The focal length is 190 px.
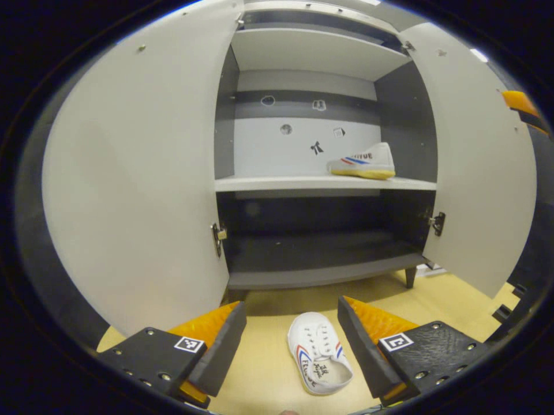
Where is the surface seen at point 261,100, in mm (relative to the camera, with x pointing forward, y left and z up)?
(471, 55, 370)

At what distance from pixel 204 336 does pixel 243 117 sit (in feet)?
1.869

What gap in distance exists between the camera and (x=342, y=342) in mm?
248

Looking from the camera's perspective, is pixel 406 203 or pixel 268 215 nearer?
pixel 406 203

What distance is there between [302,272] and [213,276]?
0.172 meters

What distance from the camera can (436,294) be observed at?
299mm

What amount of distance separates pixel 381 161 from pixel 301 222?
0.370 m

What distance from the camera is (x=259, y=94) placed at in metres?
0.463

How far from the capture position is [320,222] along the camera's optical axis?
60.6 cm

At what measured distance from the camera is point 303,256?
1.319ft

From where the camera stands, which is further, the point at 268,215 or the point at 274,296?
the point at 268,215

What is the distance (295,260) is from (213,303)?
0.210m

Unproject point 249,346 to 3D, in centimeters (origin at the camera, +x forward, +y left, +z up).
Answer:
(25.8, 6.2, -30.3)

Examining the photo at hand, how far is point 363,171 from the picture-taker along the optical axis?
1.052 ft

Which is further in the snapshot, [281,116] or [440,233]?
[281,116]

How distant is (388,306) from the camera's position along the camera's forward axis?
0.318 m

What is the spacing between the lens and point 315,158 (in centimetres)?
55.1

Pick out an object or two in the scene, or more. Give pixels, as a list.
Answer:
- white shoe [319, 360]
